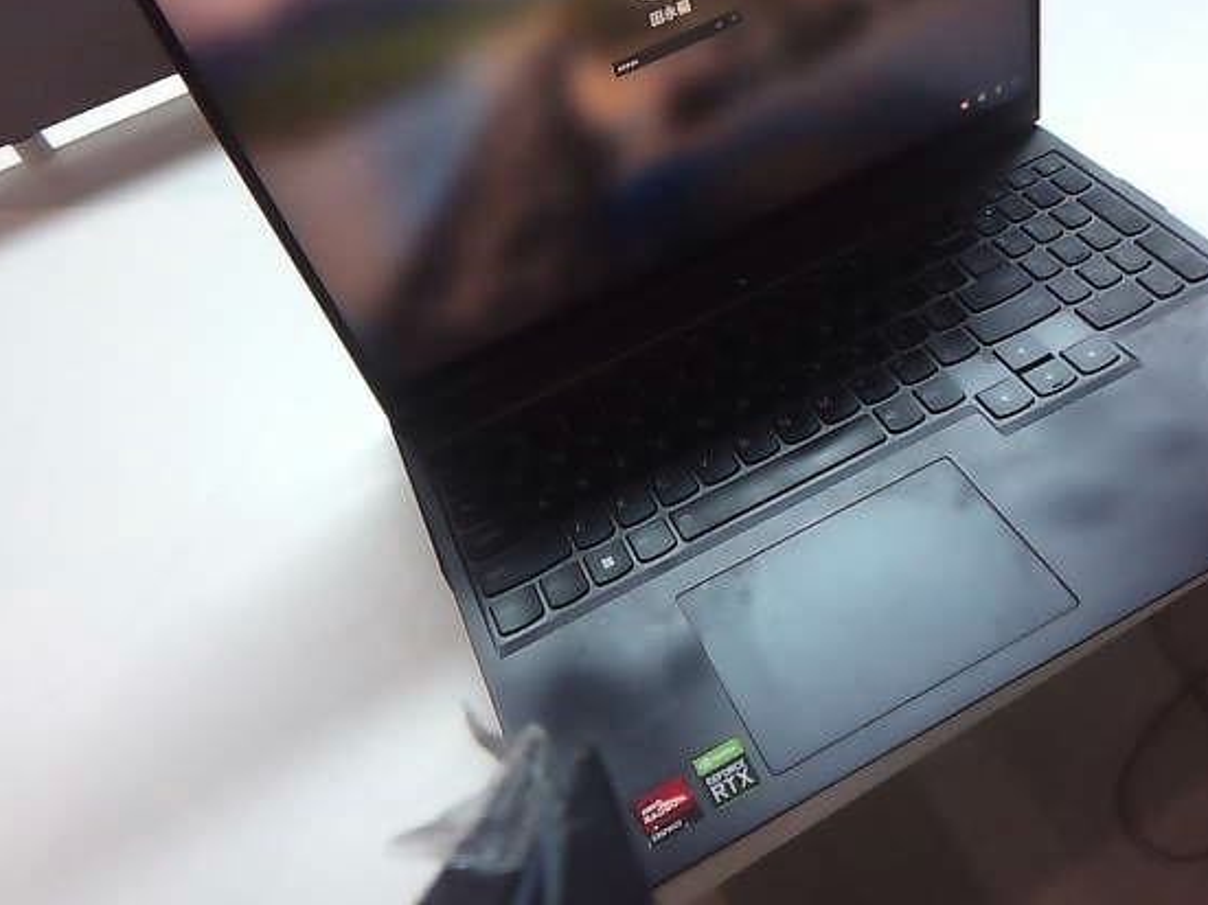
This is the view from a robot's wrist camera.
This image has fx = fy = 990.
How wide is the trackpad at (856, 614) from the gripper's point of view? roughly 2.8 in
How long is the trackpad at (856, 614) please? roughly 4.6 in
Estimate depth: the trackpad at (856, 614). roughly 13.8 in
